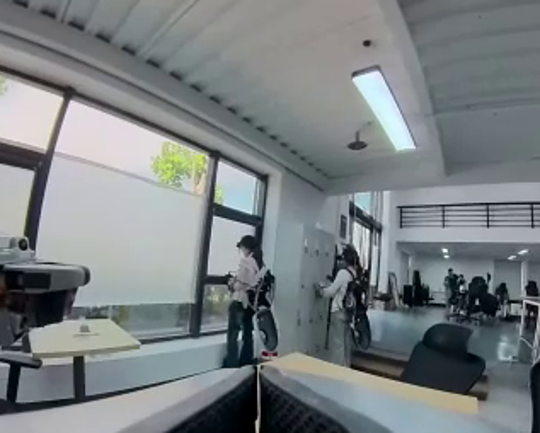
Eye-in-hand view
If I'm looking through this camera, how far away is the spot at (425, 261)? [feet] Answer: Roughly 17.4 ft.
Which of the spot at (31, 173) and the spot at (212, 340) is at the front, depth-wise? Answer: The spot at (31, 173).
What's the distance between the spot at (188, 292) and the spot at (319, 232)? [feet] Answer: Roughly 6.0 ft.
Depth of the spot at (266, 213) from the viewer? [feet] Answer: Roughly 11.8 ft.
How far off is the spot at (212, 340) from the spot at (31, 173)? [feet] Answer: Roughly 8.0 ft.
